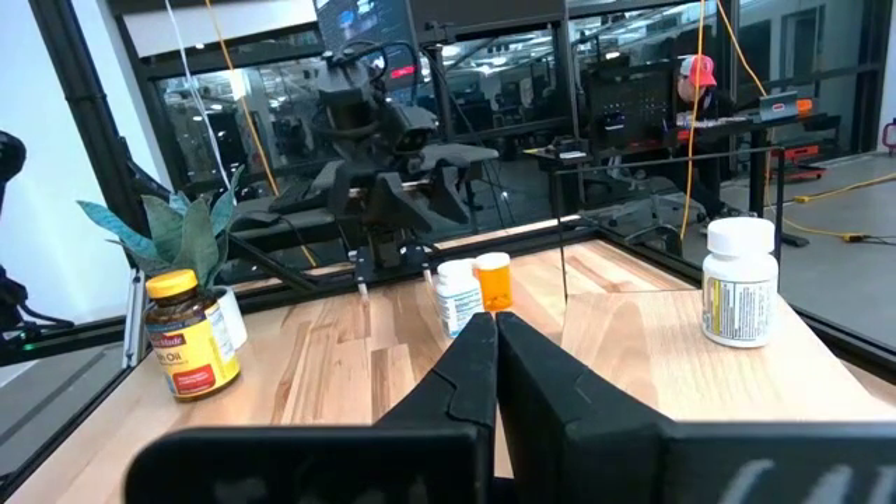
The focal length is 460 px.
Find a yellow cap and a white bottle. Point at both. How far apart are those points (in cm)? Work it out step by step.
Yellow cap: pixel (175, 282), depth ≈ 46.4 cm
White bottle: pixel (738, 265), depth ≈ 33.8 cm
Difference across the image ≈ 50.1 cm
Depth difference = 46.4 - 33.8 = 12.6 cm
Total distance = sqrt(difference across the image^2 + depth difference^2) = sqrt(50.1^2 + 12.6^2) = 51.7 cm
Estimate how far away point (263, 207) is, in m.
1.231
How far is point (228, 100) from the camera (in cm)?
319.9
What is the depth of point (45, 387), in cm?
212.5
